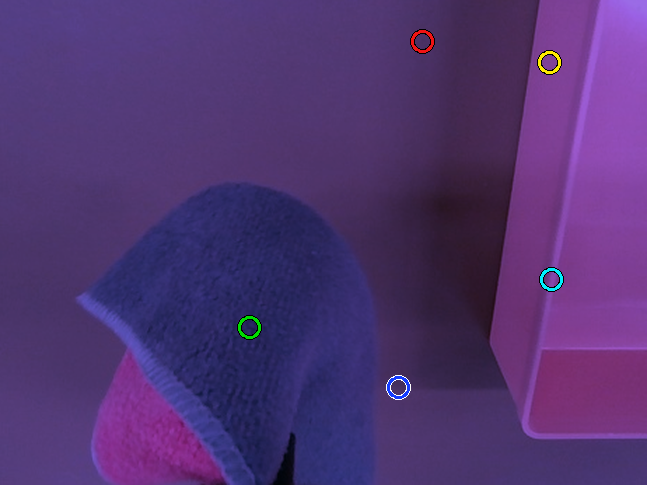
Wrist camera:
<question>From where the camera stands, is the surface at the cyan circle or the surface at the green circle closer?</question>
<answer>the surface at the green circle</answer>
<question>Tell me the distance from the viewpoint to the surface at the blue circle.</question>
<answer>approx. 46.2 centimetres</answer>
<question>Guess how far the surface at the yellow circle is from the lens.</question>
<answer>approx. 34.6 centimetres</answer>
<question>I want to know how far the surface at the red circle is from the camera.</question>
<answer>approx. 37.5 centimetres</answer>
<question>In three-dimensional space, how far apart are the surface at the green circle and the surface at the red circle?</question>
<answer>approx. 29.7 centimetres</answer>
